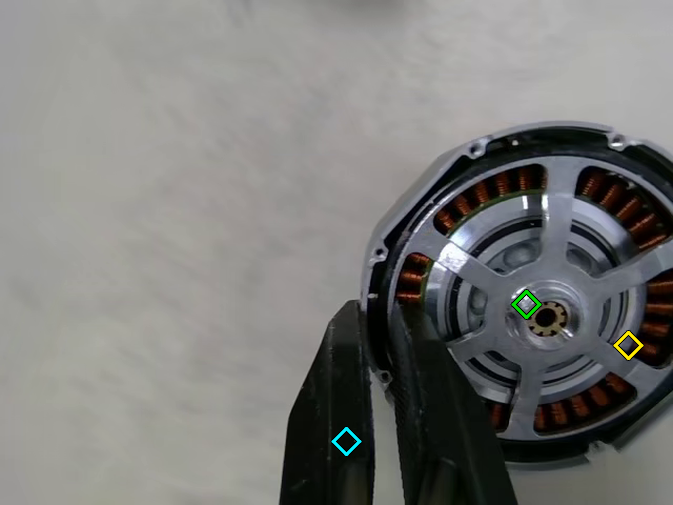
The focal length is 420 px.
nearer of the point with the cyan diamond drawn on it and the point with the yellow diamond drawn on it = point with the cyan diamond drawn on it
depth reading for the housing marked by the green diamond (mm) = 89
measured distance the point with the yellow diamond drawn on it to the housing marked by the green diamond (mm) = 28
